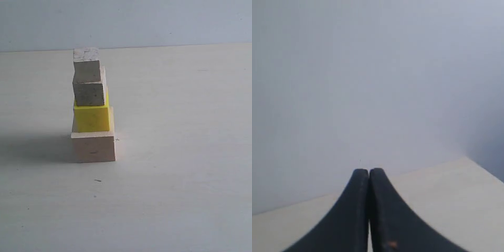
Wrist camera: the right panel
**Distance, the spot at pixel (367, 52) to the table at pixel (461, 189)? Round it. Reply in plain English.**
A straight line from the spot at pixel (367, 52) to the table at pixel (461, 189) would be 43 centimetres long.

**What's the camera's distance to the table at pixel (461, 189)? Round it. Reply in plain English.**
The table at pixel (461, 189) has a depth from the camera of 70 centimetres.

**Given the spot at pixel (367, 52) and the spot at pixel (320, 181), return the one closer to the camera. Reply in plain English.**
Out of the spot at pixel (367, 52) and the spot at pixel (320, 181), closest to the camera is the spot at pixel (367, 52).

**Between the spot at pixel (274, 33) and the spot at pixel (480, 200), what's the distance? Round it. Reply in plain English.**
The real-world distance between the spot at pixel (274, 33) and the spot at pixel (480, 200) is approximately 62 centimetres.

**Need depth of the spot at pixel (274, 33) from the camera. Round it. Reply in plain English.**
The spot at pixel (274, 33) appears at a camera distance of 57 centimetres.

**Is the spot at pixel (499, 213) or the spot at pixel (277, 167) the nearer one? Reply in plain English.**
Depth-wise, of the spot at pixel (499, 213) and the spot at pixel (277, 167), the nearer is the spot at pixel (499, 213).

